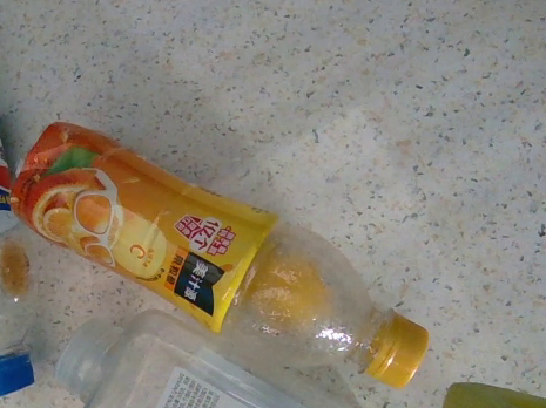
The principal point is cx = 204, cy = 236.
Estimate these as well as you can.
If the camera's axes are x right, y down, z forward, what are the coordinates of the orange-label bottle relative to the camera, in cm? (-0.8, 0.2, 20.0)
